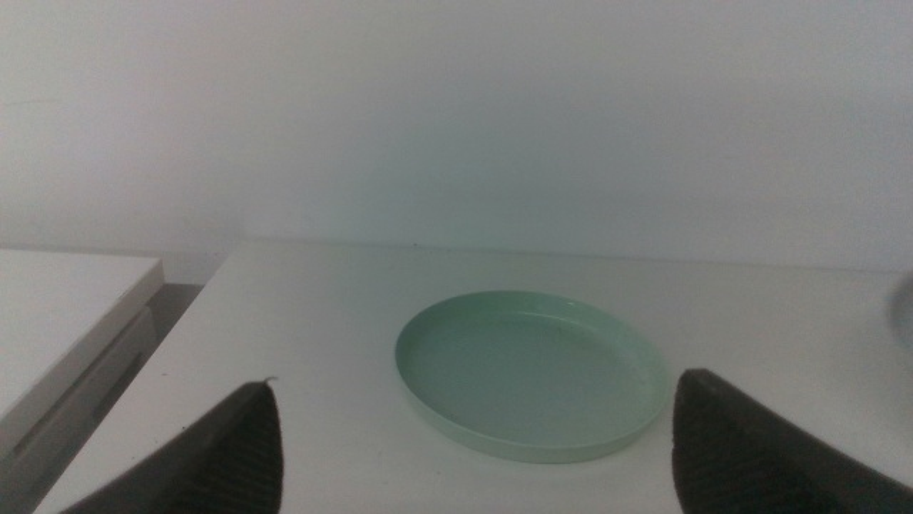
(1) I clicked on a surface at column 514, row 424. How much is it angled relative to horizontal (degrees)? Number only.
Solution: 0
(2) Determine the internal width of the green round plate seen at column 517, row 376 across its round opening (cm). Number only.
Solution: 17.9
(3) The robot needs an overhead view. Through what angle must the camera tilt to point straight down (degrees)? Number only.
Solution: 65
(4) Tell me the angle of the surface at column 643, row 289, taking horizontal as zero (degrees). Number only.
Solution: 0
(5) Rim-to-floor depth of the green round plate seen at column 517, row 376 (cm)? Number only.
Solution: 1.6
